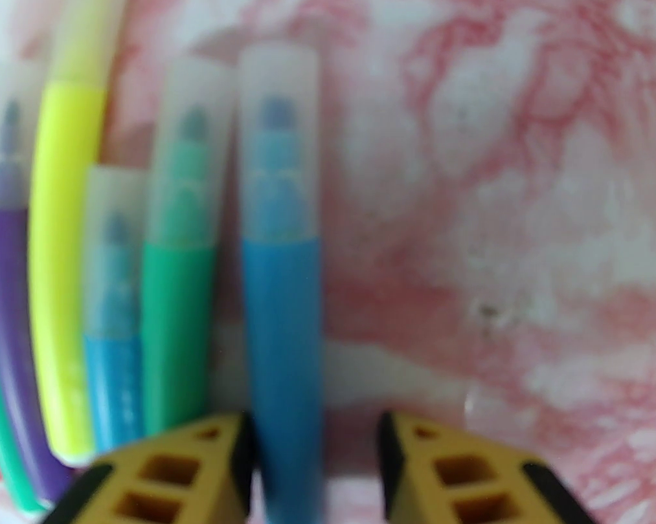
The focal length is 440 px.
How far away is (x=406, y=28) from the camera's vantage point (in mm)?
79

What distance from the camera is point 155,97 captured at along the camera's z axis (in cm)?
8.4

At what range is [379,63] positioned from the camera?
0.080m

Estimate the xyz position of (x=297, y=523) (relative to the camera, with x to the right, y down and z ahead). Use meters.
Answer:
(-0.007, 0.065, 0.092)

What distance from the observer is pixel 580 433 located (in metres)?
0.096

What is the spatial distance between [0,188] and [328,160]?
0.078 metres

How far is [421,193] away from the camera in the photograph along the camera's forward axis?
8.6cm

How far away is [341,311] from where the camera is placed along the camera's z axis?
0.091 metres

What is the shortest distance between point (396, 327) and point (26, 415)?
101 millimetres

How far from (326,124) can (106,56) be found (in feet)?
0.174

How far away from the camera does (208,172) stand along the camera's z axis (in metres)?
0.081

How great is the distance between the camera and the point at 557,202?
0.084 metres

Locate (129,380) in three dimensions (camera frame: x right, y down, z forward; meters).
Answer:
(-0.043, 0.027, 0.085)

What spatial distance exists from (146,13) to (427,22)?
2.47 inches

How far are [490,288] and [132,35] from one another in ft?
0.323

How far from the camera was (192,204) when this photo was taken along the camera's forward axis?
0.078m

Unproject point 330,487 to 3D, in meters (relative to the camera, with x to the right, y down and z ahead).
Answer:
(0.001, 0.059, 0.102)

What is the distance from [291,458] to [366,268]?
0.044 meters
